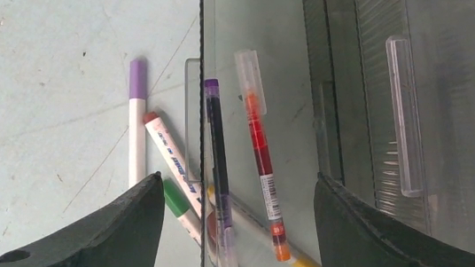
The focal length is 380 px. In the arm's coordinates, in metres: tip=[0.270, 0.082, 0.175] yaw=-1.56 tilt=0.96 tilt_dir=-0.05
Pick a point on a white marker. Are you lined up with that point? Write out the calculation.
White marker: pixel (138, 69)
Spot straight below the gripper: (225, 175)
Gap right in the image ≈ -0.067 m
Gap up in the image ≈ 0.082 m
Image right, in the arm's axes = (cos(yaw), sin(yaw)) = (cos(-1.56), sin(-1.56)) = (0.011, -1.000)
Image up, in the arm's axes = (-sin(yaw), cos(yaw)) = (1.000, 0.011)
Move = gap right · image right + gap up · image up = -0.067 · (0.011, -1.000) + 0.082 · (1.000, 0.011) = (0.081, 0.068) m
Goal = tip + move = (0.270, 0.082) + (0.081, 0.068) = (0.351, 0.150) m
Distance to move = √(0.081² + 0.068²) = 0.106 m
Lined up (within 0.02 m)? 0.106 ≥ 0.02, so no
